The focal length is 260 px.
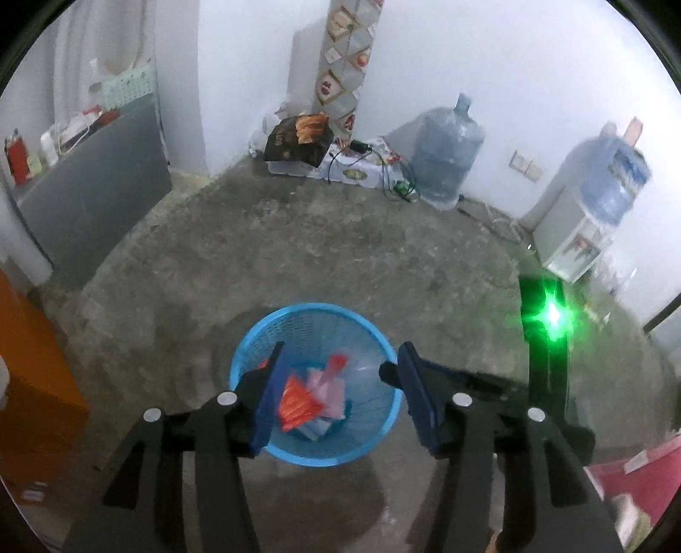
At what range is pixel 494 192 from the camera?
1.064 meters

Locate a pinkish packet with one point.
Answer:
(330, 389)

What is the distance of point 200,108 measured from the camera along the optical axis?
2.140 feet

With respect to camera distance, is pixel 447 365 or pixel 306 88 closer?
pixel 447 365

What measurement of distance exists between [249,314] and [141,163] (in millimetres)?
655

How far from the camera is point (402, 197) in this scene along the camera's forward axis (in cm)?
100.3

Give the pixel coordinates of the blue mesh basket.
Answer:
[365, 408]

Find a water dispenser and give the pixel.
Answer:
(596, 213)

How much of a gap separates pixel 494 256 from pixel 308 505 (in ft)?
3.368

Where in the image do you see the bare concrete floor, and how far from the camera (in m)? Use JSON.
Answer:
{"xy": [298, 255], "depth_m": 0.739}

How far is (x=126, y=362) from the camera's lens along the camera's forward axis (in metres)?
0.469

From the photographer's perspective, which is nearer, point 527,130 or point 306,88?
point 527,130

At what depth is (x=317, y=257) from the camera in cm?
74.9

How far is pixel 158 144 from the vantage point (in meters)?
0.652

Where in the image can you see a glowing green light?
[551, 317]

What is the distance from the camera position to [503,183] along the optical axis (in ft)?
3.313

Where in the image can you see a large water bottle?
[447, 153]

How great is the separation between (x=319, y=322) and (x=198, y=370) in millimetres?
324

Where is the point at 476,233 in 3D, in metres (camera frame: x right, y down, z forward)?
(0.567, -0.220, 0.973)

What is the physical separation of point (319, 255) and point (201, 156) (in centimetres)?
63.2

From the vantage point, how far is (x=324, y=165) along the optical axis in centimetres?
92.2

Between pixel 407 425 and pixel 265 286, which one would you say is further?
pixel 265 286

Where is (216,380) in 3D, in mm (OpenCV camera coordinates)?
(-270, 208, 506)
